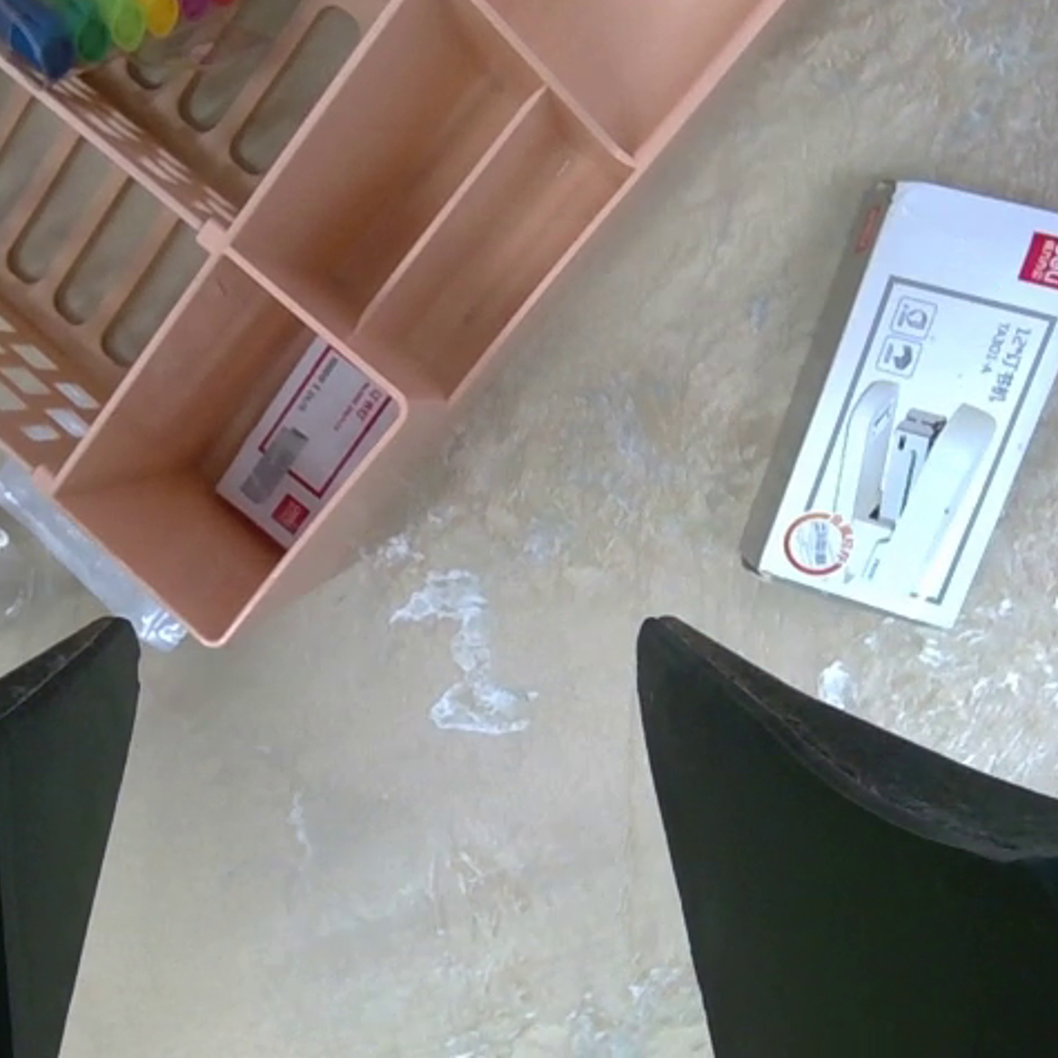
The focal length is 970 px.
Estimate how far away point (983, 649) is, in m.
0.288
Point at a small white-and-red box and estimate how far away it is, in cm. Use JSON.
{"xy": [310, 442], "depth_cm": 31.1}
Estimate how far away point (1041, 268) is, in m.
0.241
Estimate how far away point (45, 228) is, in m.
0.341
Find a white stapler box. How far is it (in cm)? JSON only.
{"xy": [929, 399], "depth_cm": 25.0}
